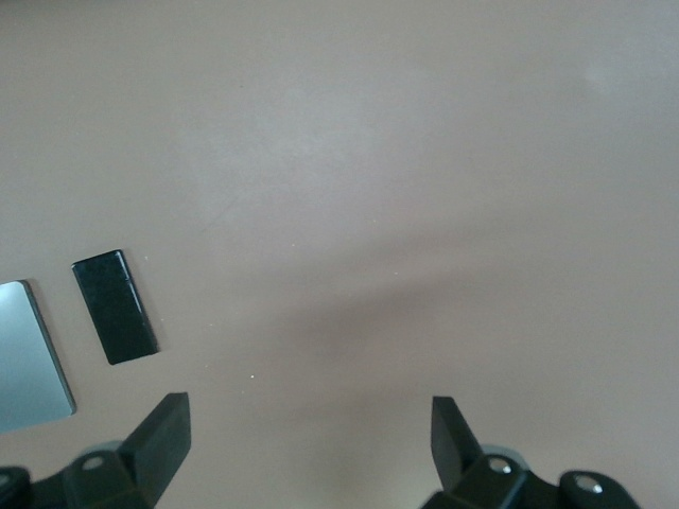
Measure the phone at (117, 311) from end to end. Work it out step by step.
Physical span ≈ 15.7 cm
Edges: (95, 255), (135, 357)
Apparent span = √((135 − 95)² + (357 − 255)²) = 110 px
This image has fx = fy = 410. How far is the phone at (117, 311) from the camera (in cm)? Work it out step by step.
Depth = focal length × physical span / apparent span = 410 × 15.7 / 110 = 58.5 cm
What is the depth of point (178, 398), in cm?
13.9
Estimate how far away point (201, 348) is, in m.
0.595
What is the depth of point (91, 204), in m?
0.565
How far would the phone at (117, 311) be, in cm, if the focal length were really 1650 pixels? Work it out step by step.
Depth = focal length × physical span / apparent span = 1650 × 15.7 / 110 = 235.5 cm
